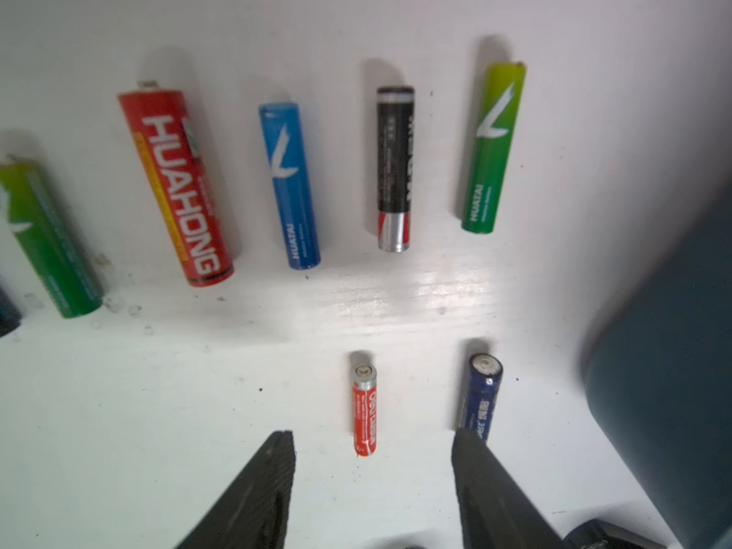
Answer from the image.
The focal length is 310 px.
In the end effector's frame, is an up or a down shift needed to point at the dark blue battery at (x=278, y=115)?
up
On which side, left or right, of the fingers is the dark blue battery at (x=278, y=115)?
left
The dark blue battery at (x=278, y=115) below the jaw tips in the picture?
no
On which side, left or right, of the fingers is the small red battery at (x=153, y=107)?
left
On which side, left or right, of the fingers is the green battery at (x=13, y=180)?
left
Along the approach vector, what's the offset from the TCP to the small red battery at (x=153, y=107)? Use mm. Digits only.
16
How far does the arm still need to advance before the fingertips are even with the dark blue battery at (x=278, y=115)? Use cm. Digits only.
2
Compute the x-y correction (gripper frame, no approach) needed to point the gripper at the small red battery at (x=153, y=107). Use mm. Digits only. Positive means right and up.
-51, 88
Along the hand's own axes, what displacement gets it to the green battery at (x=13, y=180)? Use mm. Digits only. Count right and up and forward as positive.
-91, 73, 15
